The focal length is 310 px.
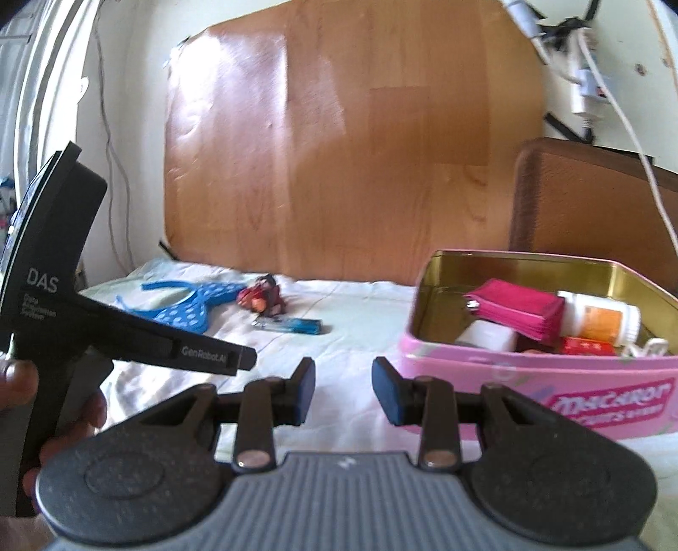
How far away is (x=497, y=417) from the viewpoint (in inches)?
2.73

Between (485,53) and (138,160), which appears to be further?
(138,160)

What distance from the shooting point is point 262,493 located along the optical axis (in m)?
0.044

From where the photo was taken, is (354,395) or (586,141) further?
(586,141)

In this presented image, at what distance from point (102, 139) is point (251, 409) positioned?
919mm

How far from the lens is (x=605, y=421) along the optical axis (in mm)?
144

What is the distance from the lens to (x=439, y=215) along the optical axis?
46.0 centimetres

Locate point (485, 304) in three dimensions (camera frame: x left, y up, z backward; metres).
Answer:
(-0.137, -0.013, -0.295)

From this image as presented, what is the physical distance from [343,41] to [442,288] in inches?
17.06

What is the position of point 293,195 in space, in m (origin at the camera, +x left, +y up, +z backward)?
(0.091, 0.163, -0.511)

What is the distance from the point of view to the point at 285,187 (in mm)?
512

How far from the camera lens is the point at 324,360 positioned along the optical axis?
0.294m

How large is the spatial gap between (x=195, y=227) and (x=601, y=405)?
0.710 meters

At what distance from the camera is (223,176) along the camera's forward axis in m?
0.547

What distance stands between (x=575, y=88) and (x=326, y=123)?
397 mm

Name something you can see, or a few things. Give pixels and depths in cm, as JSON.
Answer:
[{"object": "magenta pouch", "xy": [516, 309], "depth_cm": 27.1}, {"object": "orange label", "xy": [601, 318], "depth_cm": 24.8}]

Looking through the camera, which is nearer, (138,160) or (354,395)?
(354,395)

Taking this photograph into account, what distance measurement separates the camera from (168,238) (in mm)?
656
